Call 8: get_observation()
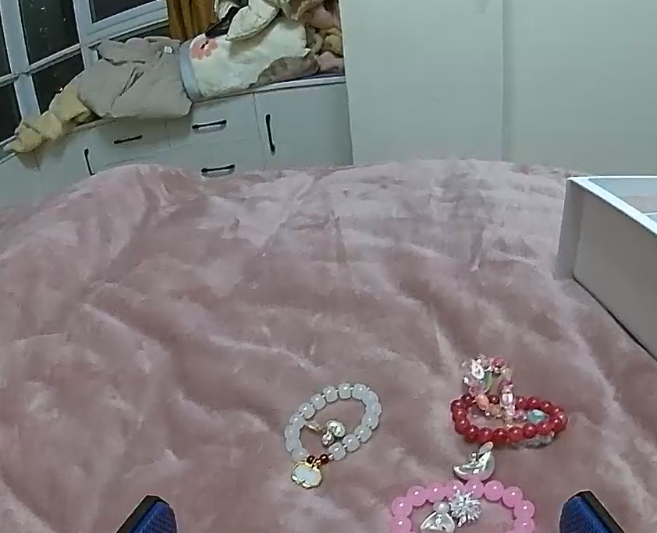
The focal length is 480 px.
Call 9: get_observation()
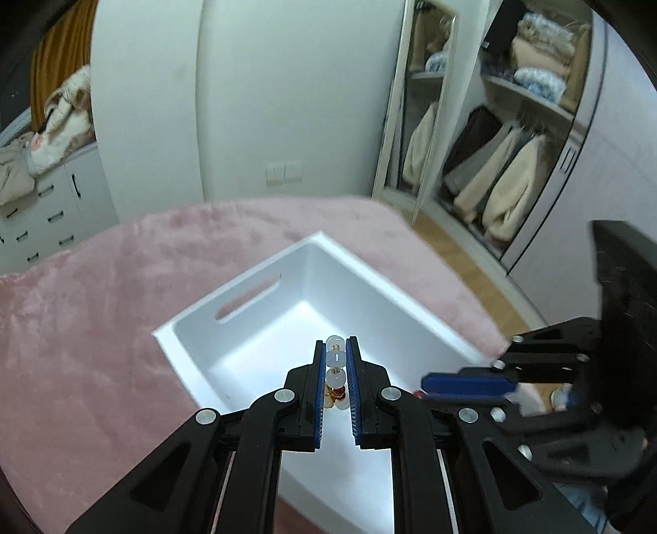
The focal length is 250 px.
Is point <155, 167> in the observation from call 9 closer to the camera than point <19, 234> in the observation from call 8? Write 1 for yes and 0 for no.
0
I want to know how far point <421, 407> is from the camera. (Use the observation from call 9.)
6.9 cm
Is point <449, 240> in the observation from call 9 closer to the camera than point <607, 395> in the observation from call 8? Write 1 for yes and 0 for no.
0
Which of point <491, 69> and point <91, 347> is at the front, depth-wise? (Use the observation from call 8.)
point <91, 347>
